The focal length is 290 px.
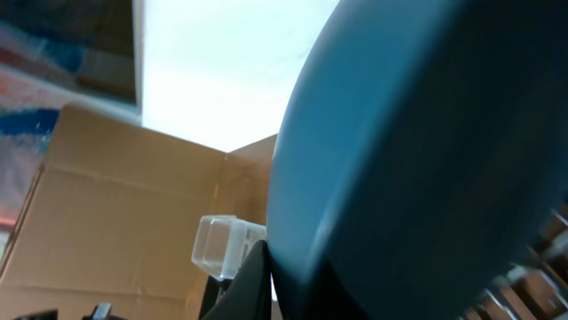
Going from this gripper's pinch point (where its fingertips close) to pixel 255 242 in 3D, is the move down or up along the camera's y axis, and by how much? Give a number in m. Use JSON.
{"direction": "down", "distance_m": 0.144}

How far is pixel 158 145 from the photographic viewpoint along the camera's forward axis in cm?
112.6

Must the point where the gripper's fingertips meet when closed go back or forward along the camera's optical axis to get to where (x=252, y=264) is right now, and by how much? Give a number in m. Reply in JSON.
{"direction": "back", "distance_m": 0.020}

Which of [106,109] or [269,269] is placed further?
[106,109]

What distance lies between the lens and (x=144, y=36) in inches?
17.95

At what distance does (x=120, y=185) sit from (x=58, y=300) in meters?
0.418

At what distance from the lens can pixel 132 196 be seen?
106.9cm

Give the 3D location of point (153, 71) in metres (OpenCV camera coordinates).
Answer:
(-0.268, -0.182, 0.599)

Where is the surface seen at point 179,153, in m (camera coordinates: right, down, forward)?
(-0.409, -0.022, 1.158)

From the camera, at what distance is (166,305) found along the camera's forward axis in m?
1.091

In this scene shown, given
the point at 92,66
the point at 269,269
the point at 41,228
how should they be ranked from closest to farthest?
1. the point at 269,269
2. the point at 92,66
3. the point at 41,228

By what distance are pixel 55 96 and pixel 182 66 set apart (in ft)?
2.545

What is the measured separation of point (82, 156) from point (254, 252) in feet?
3.810

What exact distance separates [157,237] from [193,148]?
0.374m

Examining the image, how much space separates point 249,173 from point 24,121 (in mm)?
785

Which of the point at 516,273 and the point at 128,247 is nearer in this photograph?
the point at 516,273

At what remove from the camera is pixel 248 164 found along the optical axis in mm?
946

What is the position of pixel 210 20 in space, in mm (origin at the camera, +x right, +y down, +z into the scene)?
(-90, -176, 364)

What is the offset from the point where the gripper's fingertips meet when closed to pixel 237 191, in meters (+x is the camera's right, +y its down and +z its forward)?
(-0.148, 0.075, 0.874)

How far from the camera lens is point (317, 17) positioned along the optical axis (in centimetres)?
31.3

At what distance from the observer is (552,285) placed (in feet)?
0.670

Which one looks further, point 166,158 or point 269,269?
point 166,158

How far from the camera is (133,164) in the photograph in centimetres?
108.1

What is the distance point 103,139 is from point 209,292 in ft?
2.219

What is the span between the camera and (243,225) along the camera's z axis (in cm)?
62.0

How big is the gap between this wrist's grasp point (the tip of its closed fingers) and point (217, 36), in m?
0.377

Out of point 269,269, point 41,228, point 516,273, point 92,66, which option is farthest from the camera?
point 41,228
